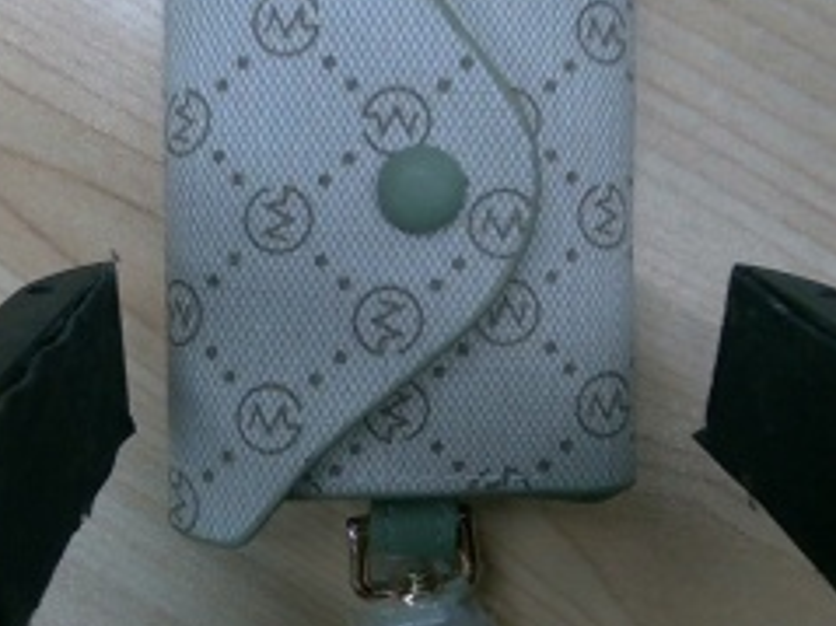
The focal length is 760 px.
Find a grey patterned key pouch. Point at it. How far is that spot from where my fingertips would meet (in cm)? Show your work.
Where the fingertips would meet: pixel (412, 299), depth ≈ 11.2 cm
Grey patterned key pouch: pixel (400, 169), depth ≈ 9.9 cm
Forward = object depth − fingertip depth = 9.9 − 11.2 = -1.3 cm
Right of the fingertips ≈ -0.3 cm
Down from the fingertips ≈ -1.8 cm
Distance = √(forward² + right² + down²) = √((-1.3)² + (-0.3)² + (-1.8)²) = 2.2 cm
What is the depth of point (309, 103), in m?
0.100
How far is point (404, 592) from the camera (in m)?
0.109
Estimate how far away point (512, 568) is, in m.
0.118
